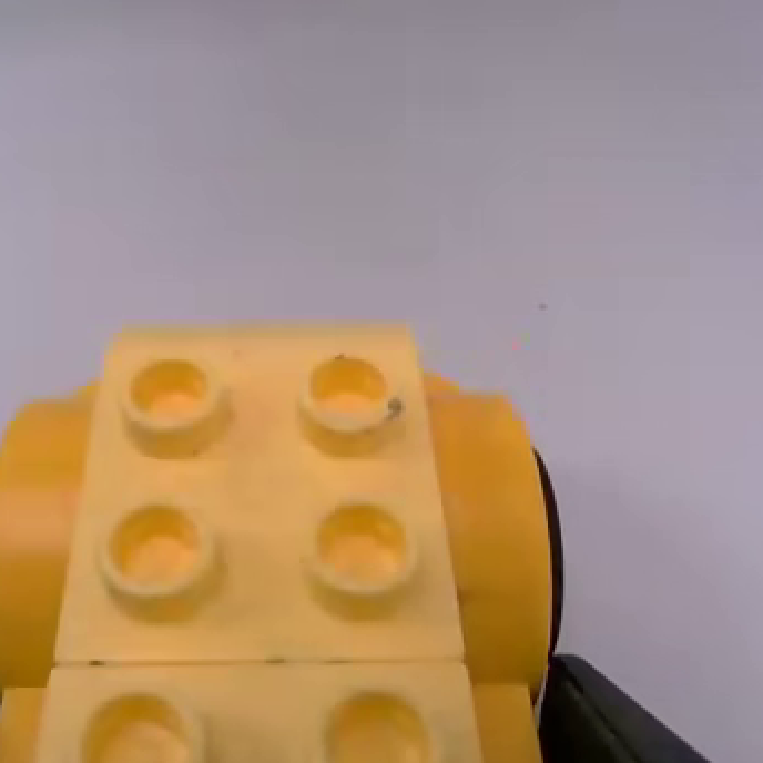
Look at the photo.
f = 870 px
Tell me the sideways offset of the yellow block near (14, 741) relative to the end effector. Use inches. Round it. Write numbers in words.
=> left by one inch
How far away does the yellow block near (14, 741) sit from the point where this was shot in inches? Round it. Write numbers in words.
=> three inches
